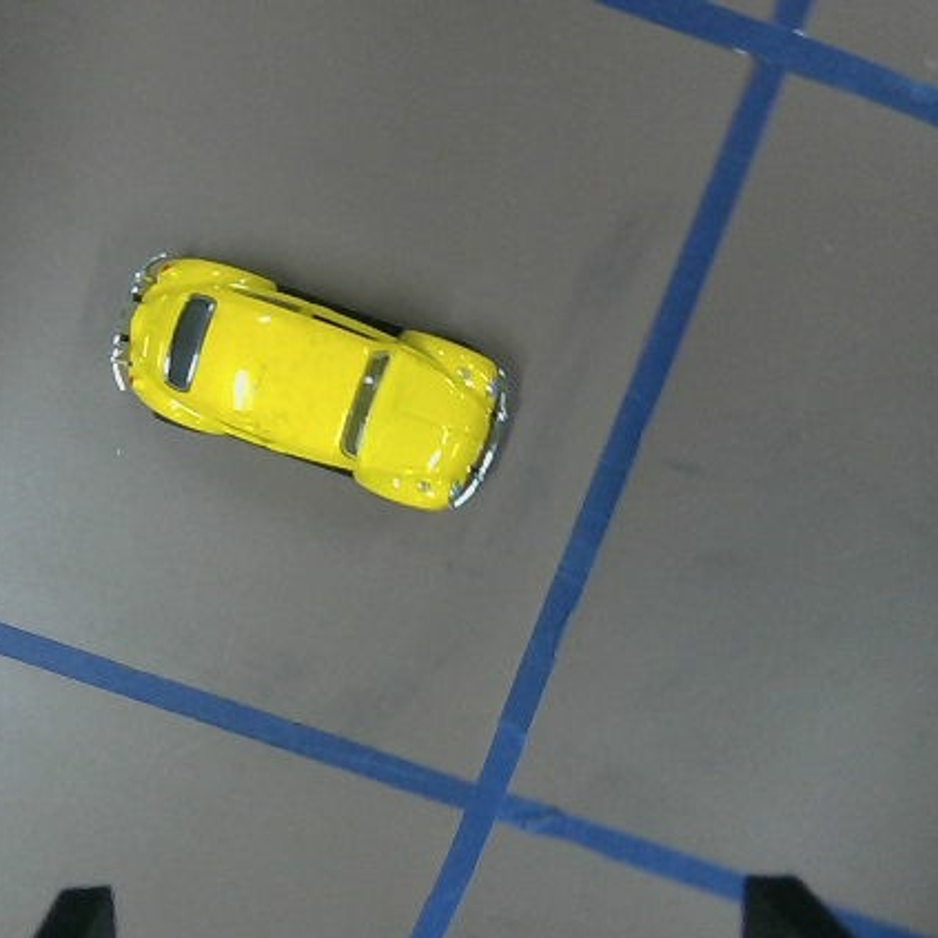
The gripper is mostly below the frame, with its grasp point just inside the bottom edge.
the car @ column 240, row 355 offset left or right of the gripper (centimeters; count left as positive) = 4.1
